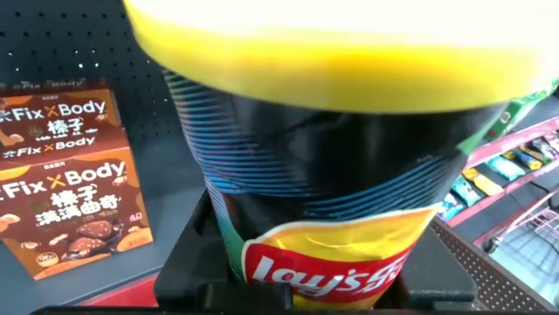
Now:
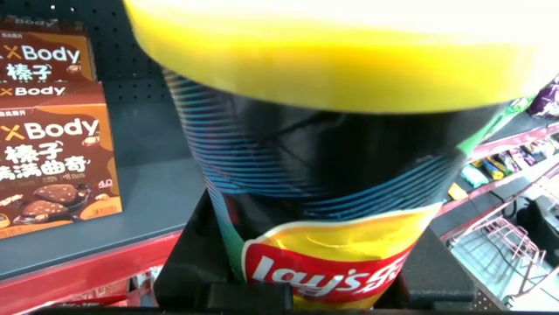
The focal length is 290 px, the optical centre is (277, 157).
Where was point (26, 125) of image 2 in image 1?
[66, 174]
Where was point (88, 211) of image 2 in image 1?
[123, 243]
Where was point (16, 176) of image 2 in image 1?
[61, 218]
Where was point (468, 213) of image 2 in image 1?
[509, 207]
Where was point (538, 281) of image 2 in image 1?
out of view
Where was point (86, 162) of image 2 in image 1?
[117, 199]
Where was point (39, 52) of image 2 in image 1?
[72, 107]
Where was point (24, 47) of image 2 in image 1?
[60, 106]
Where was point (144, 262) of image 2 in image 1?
hidden
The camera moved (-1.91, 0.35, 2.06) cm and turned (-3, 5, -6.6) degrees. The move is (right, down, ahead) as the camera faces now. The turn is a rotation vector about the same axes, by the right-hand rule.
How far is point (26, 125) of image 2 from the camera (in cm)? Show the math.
In image 1: (66, 174)
Lens distortion: small
Corrected for the turn = (66, 174) rotated by (3, -5, 6.6) degrees = (25, 132)
Parallax in y = 132 - 125 = 7 px, too small to triangulate
Depth ≈ 23.9 cm
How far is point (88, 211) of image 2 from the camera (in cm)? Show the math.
In image 1: (123, 243)
Lens distortion: small
Corrected for the turn = (123, 243) rotated by (3, -5, 6.6) degrees = (83, 210)
Parallax in x = 83 - 88 = -5 px, too small to triangulate
Depth ≈ 33.8 cm
